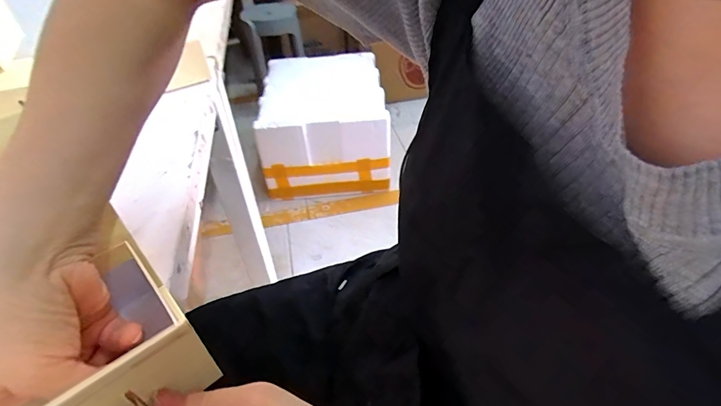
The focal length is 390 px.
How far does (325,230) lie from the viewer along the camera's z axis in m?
1.39

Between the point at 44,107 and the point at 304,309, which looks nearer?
the point at 44,107

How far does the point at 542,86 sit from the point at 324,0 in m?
0.16

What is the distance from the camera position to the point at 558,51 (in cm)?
16.3

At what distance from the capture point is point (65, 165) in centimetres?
21.1

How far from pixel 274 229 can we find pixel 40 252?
1.19 meters

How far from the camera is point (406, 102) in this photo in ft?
6.56

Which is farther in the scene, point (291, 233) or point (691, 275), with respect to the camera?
point (291, 233)

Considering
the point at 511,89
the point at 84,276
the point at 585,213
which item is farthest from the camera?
the point at 84,276

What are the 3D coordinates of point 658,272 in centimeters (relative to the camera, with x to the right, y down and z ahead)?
(9.8, 2.3, 12.6)

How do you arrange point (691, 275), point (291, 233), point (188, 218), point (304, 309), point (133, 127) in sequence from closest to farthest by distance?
point (691, 275) < point (133, 127) < point (188, 218) < point (304, 309) < point (291, 233)

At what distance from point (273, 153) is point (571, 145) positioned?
124.3 cm

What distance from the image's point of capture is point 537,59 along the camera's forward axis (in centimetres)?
17.0

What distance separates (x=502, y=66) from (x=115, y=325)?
0.864 feet

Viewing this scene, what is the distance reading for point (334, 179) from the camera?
1449mm

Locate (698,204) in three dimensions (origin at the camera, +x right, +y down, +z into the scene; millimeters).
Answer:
(97, 0, 111)

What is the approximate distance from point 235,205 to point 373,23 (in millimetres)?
665

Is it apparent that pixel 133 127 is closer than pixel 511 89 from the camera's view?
No

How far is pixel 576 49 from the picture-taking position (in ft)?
0.52

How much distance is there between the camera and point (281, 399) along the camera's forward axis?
0.21m

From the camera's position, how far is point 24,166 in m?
0.20

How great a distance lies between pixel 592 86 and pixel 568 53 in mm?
17

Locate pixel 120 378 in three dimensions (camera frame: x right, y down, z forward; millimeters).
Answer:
(-117, 86, 189)
